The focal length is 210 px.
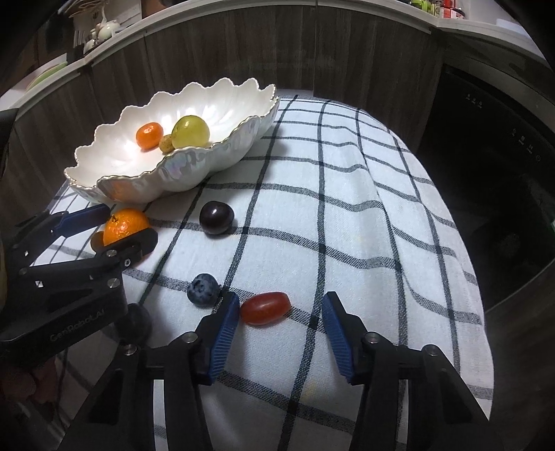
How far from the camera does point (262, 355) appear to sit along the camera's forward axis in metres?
0.111

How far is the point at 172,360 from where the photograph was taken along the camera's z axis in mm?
61

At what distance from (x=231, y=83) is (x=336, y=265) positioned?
32.2 centimetres

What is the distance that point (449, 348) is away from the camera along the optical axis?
0.092 meters

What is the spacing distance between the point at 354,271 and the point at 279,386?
0.089 m

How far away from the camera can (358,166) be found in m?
0.194

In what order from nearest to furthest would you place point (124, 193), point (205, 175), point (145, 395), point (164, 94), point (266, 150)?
1. point (145, 395)
2. point (124, 193)
3. point (205, 175)
4. point (266, 150)
5. point (164, 94)

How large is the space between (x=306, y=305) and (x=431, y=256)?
106 millimetres

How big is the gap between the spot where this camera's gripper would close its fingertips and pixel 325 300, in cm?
2.8

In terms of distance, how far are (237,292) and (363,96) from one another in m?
0.710

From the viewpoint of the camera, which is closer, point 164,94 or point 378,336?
point 378,336

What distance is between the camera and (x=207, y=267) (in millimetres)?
148

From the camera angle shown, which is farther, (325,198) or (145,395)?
(325,198)

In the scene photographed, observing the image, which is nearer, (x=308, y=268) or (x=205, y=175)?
(x=308, y=268)

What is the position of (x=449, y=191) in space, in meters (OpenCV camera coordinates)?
(0.470, -0.136, 0.450)

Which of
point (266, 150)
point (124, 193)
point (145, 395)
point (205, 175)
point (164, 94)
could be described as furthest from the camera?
point (164, 94)

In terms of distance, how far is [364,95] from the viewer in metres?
0.538

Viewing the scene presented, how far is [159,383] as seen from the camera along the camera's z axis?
0.313 feet

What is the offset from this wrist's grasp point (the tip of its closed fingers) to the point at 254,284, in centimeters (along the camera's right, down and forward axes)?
(-1.9, -0.7, 1.0)

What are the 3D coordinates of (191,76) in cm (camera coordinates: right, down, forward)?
(-31.3, -57.0, 53.2)

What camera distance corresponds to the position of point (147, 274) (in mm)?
144

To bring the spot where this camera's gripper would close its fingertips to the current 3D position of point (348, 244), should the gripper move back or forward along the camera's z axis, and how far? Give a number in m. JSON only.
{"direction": "forward", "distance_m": 0.024}

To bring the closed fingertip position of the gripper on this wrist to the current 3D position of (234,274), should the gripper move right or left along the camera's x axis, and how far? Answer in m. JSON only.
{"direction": "left", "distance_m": 0.033}

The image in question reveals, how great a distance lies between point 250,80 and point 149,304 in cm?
31.5

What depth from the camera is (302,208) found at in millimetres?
178

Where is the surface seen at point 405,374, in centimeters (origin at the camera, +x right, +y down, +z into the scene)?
(4.8, 5.2, 6.0)

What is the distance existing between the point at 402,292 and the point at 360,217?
0.248ft
